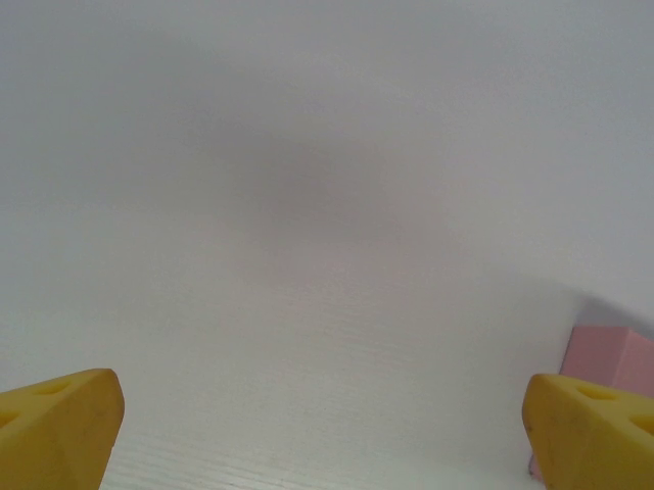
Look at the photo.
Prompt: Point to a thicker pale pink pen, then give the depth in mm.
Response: no thicker pale pink pen in this image

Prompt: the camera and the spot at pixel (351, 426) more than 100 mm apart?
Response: yes

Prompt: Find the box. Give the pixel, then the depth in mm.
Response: (613, 357), 237 mm

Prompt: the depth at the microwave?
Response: microwave not found

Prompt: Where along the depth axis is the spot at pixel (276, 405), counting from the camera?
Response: about 232 mm

